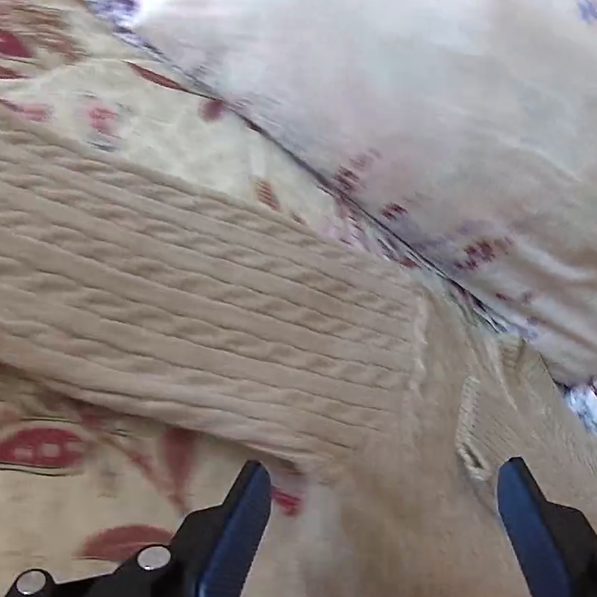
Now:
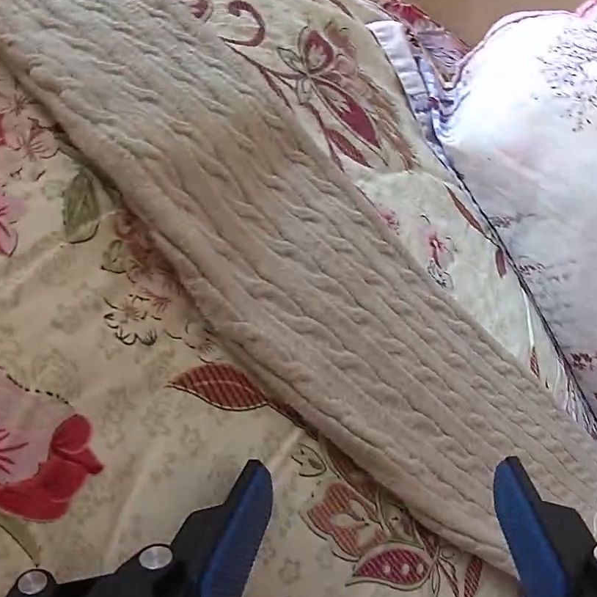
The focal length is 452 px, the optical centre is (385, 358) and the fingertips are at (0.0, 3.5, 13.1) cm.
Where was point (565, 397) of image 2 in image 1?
[334, 225]
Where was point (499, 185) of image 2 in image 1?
[180, 37]
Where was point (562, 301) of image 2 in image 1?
[288, 121]
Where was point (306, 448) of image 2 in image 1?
out of view
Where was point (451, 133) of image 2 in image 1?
[136, 15]
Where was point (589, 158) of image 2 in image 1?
out of view
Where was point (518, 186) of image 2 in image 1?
[196, 29]
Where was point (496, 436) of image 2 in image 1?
[183, 276]
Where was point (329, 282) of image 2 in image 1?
out of view
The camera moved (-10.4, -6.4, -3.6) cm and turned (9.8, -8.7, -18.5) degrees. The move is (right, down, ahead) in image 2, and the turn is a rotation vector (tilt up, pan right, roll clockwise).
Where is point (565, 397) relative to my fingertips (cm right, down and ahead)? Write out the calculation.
Match in image 1: (334, 225)
Lens distortion: too large to triangulate
Estimated depth ≈ 31.9 cm
Right of the camera ≈ 13.4 cm
Down from the camera ≈ 3.0 cm
From the fingertips = (right, down, depth) − fingertips = (13.4, 3.0, 31.9) − (0.0, 3.5, 13.1) = (13.4, -0.5, 18.8) cm
Between the fingers? no
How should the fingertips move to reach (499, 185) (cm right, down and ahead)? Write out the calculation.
Match in image 1: (180, 37)
Lens distortion: too large to triangulate
Estimated depth ≈ 28.2 cm
Right of the camera ≈ 7.6 cm
Down from the camera ≈ -11.6 cm
From the fingertips = (right, down, depth) − fingertips = (7.6, -11.6, 28.2) − (0.0, 3.5, 13.1) = (7.6, -15.1, 15.1) cm
Between the fingers? no
